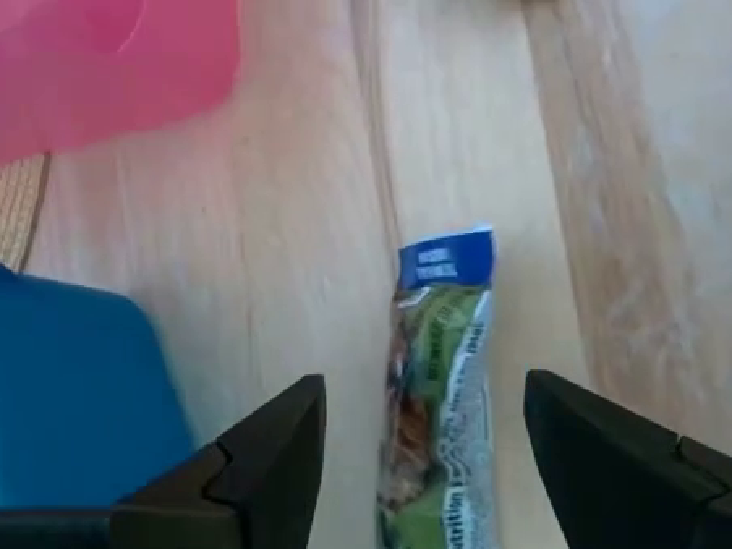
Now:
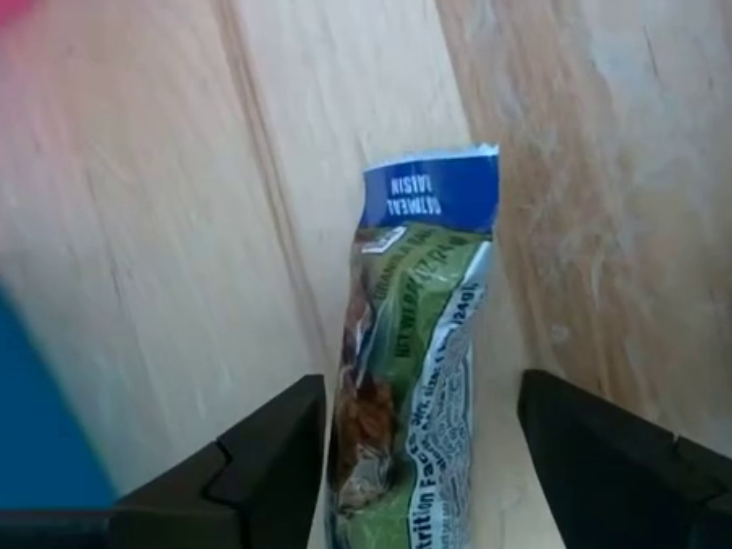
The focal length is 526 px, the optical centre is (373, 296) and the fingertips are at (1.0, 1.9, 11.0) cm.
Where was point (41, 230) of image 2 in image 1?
[192, 276]
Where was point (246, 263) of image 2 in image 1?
[365, 323]
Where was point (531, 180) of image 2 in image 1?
[612, 284]
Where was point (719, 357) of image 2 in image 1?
out of view
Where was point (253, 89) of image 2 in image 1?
[391, 191]
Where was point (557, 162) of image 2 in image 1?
[634, 273]
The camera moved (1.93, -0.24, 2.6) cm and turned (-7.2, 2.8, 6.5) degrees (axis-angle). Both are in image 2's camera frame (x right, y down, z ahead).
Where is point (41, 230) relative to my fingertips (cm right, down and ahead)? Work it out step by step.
In image 1: (192, 276)
Lens distortion: small
Corrected for the turn = (192, 276) rotated by (7.2, -2.8, -6.5) degrees = (156, 231)
Disparity in x = 156 − 41 = 115 px
Pixels from centre = 156 − 373 = -217 px
Depth = (focal length × move right − pixels from centre × move ahead) ÷ disparity = (526 × 1.93 − (-217) × 2.6) ÷ 115 = (1015.18 − (-564.2)) ÷ 115 = 1579.38 ÷ 115 = 13.7 cm
Right of the camera ≈ -8.8 cm
Down from the camera ≈ -1.7 cm
From the fingertips = (right, down, depth) − fingertips = (-8.8, -1.7, 13.7) − (1.0, 1.9, 11.0) = (-9.8, -3.6, 2.7) cm
Between the fingers? no
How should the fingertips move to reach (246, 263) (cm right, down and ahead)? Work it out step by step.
In image 1: (365, 323)
Lens distortion: small
Corrected for the turn = (365, 323) rotated by (7.2, -2.8, -6.5) degrees = (339, 259)
Disparity in x = 339 − 246 = 93 px
Pixels from centre = 339 − 373 = -34 px
Depth = (focal length × move right − pixels from centre × move ahead) ÷ disparity = (526 × 1.93 − (-34) × 2.6) ÷ 93 = (1015.18 − (-88.4)) ÷ 93 = 1103.58 ÷ 93 = 11.9 cm
Right of the camera = (x − centre x) × depth ÷ focal length = (246 − 373) × 11.9 ÷ 526 = -2.9 cm
Down from the camera = (y − centre y) × depth ÷ focal length = (263 − 296) × 11.9 ÷ 526 = -0.7 cm
From the fingertips = (right, down, depth) − fingertips = (-2.9, -0.7, 11.9) − (1.0, 1.9, 11.0) = (-3.9, -2.6, 0.9) cm
Between the fingers? no
